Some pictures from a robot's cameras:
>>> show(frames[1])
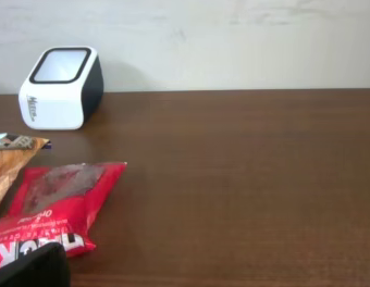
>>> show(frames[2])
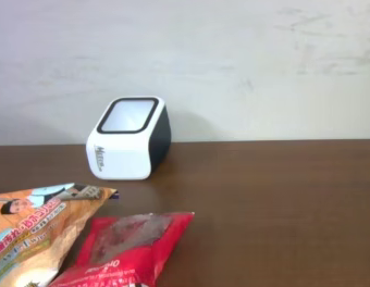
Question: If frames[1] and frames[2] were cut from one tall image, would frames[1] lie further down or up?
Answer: down

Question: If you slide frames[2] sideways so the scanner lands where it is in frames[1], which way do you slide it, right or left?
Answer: left

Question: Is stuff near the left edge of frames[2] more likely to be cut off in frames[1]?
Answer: yes

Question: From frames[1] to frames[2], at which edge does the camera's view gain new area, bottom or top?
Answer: top

